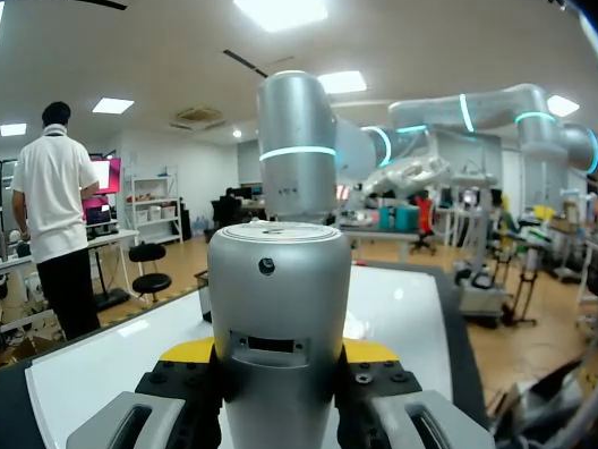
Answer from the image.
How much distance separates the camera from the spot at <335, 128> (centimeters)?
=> about 32.2 centimeters
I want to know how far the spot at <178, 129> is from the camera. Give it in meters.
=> about 4.470 meters
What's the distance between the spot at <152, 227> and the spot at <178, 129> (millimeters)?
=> about 2202 millimeters
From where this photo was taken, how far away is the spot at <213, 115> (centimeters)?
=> about 400.5 centimeters
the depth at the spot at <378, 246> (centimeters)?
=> about 426.3 centimeters
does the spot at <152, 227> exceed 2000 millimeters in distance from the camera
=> yes
